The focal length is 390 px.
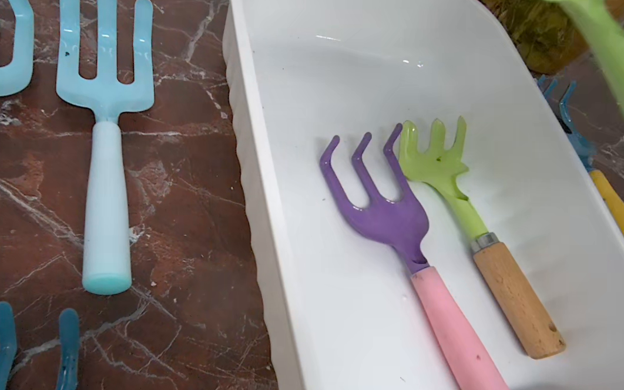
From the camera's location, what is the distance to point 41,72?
0.251 meters

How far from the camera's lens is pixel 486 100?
39.2 cm

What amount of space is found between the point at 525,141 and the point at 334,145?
6.06 inches

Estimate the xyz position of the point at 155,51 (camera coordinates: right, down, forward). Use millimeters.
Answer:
(-125, -106, 307)

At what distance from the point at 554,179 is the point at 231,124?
0.244 meters

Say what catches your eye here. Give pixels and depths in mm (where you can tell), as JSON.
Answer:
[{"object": "wooden handle", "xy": [520, 299], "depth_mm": 311}, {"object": "pink handle", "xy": [469, 352], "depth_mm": 263}, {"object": "storage box", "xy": [252, 140]}]

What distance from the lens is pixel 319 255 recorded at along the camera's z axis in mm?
275

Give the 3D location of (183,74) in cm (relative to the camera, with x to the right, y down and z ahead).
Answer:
(-10.2, -8.8, 30.8)

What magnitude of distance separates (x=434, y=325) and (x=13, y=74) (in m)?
0.313

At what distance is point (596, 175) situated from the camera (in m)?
0.461

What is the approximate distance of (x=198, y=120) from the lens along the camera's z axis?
0.957 feet

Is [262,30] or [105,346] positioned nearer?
[105,346]

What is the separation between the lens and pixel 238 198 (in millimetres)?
272

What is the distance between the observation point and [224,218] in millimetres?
258

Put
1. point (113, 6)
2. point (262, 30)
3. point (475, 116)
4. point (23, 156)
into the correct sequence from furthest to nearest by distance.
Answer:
point (475, 116) > point (262, 30) > point (113, 6) > point (23, 156)

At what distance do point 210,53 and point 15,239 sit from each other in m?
0.210

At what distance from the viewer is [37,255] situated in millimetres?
191

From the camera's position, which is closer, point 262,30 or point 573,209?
point 573,209
